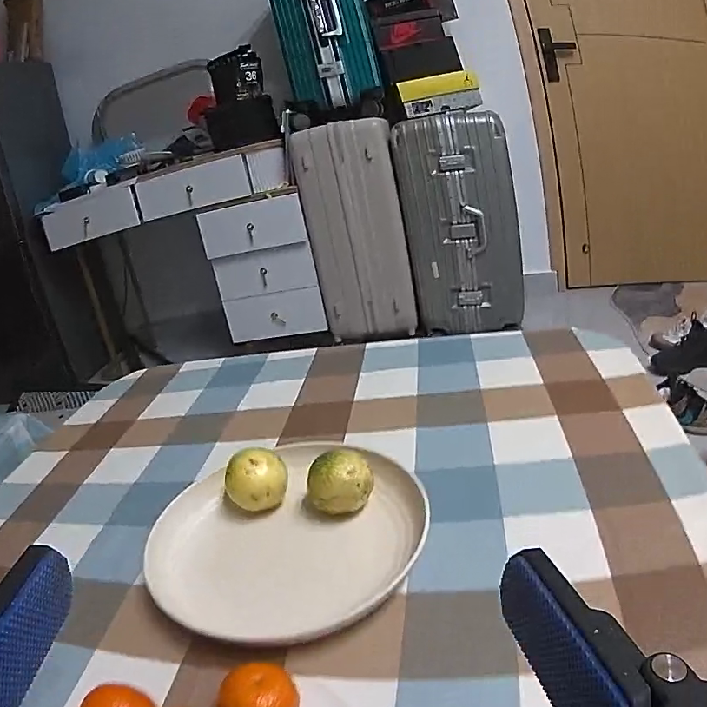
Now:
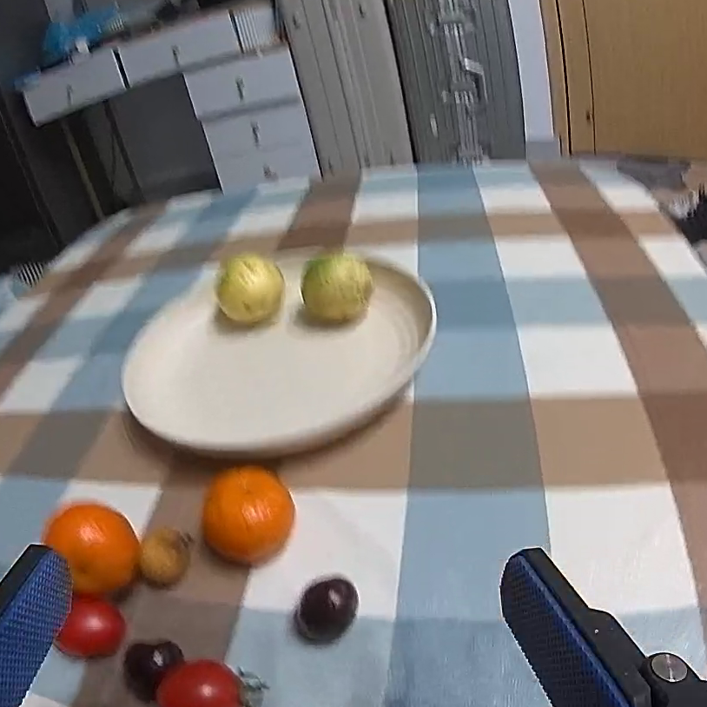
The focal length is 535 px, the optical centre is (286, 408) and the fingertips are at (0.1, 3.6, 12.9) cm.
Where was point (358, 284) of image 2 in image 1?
[358, 480]
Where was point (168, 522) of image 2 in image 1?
[186, 699]
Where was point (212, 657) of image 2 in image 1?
out of view
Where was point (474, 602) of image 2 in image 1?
out of view
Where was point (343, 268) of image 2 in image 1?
[344, 466]
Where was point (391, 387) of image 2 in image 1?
[387, 585]
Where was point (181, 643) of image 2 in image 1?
out of view
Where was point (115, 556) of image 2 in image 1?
out of view
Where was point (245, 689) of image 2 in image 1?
out of view
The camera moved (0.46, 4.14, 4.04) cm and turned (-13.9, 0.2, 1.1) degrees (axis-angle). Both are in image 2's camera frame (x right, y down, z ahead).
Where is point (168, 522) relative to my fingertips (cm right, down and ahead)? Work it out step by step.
In image 1: (186, 699)
Lens distortion: too large to triangulate
Estimated depth ~ 28.1 cm
Right of the camera ~ -6.4 cm
Down from the camera ~ 6.2 cm
From the fingertips = (right, down, depth) - fingertips = (-6.4, 6.2, 28.1) - (0.1, 3.6, 12.9) = (-6.5, 2.6, 15.2) cm
Would closing now pinch that exact spot? no
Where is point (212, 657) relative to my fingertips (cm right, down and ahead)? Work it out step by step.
In image 1: out of view, so can't triangulate
Estimated depth ~ 21.6 cm
Right of the camera ~ -3.3 cm
Down from the camera ~ 11.0 cm
From the fingertips = (right, down, depth) - fingertips = (-3.3, 11.0, 21.6) - (0.1, 3.6, 12.9) = (-3.4, 7.4, 8.7) cm
Would closing now pinch that exact spot? no
